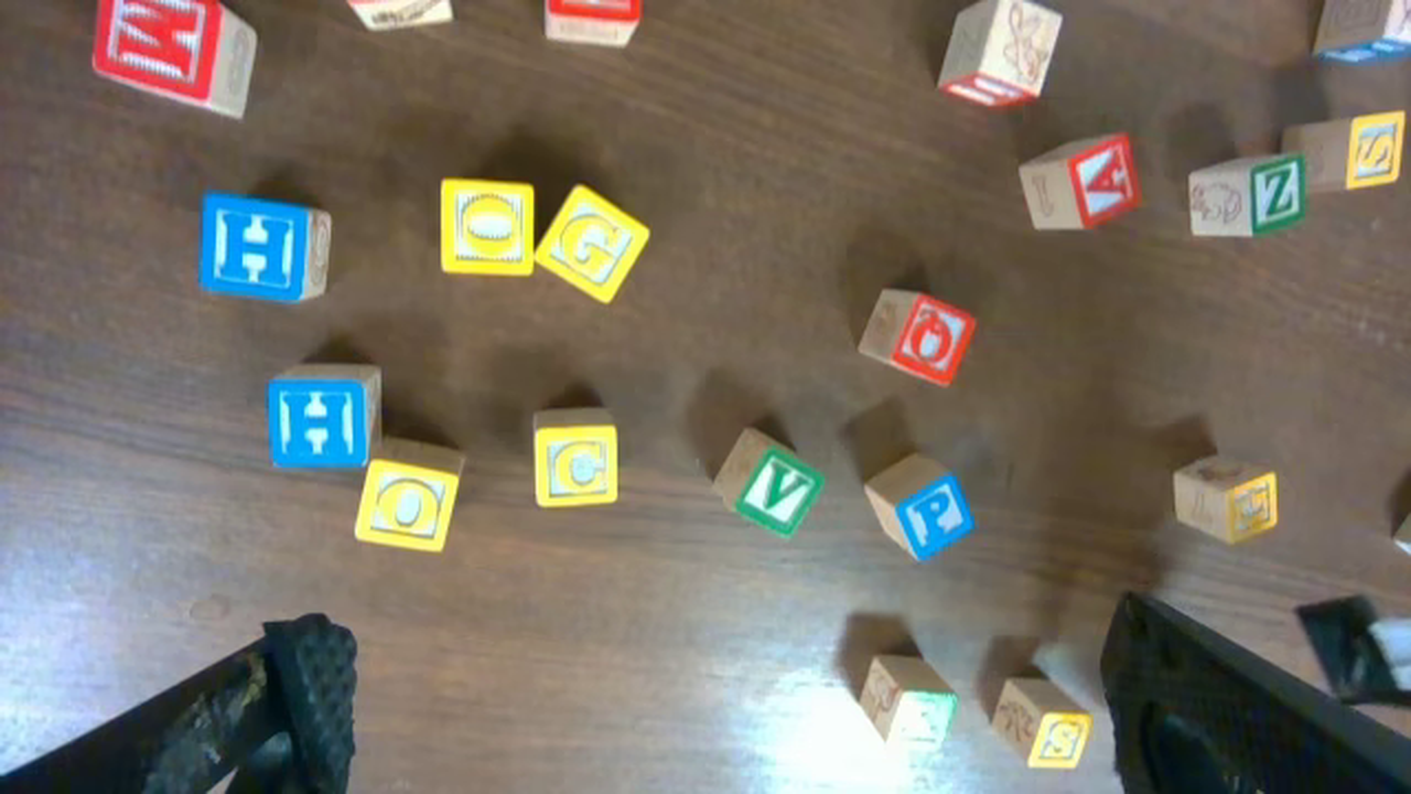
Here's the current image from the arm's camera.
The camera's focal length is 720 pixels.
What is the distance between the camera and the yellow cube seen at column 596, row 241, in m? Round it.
0.25 meters.

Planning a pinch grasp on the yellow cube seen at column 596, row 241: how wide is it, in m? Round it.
0.03 meters.

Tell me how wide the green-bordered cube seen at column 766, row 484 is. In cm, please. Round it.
4 centimeters.

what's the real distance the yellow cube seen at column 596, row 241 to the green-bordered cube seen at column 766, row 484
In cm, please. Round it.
11 centimeters.

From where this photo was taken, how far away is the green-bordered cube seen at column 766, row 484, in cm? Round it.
29 centimeters.

